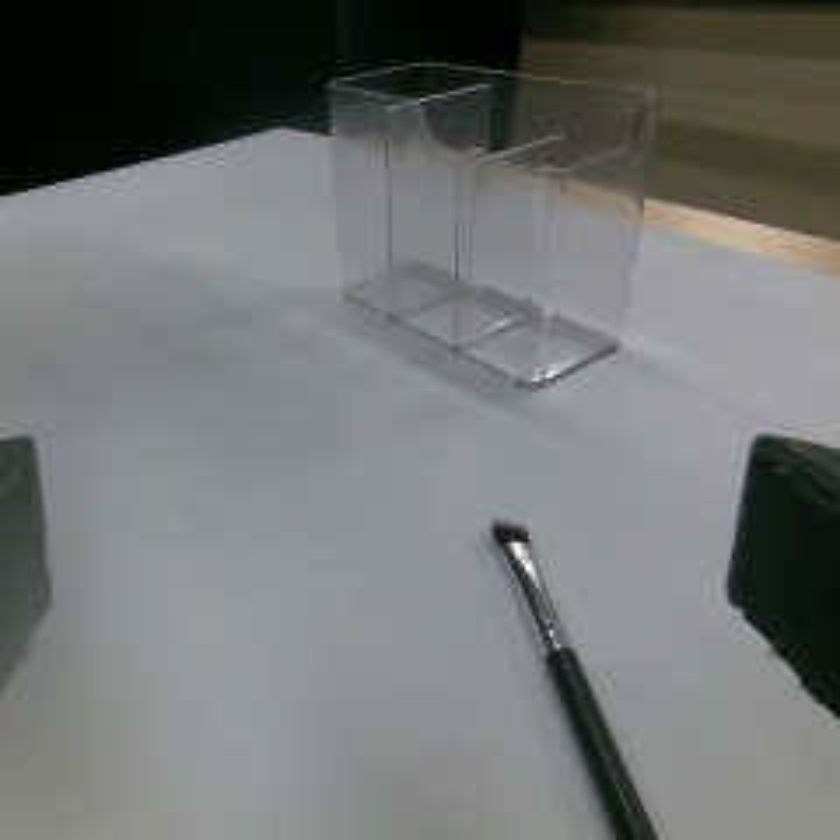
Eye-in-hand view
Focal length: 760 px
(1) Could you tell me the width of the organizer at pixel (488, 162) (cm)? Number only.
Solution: 13.0
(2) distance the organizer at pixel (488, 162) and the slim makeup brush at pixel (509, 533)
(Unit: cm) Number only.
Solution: 12.9
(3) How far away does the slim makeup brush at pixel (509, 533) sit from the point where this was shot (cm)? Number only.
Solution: 22.2
